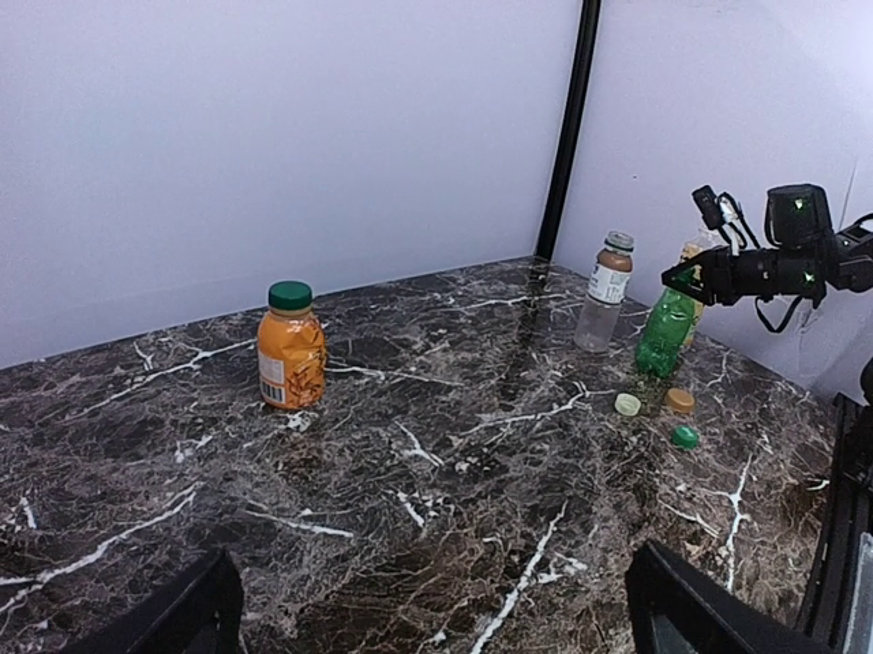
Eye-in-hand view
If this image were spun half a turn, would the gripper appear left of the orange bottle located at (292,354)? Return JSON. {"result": "yes"}
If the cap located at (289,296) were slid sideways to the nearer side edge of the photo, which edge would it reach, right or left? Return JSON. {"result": "left"}
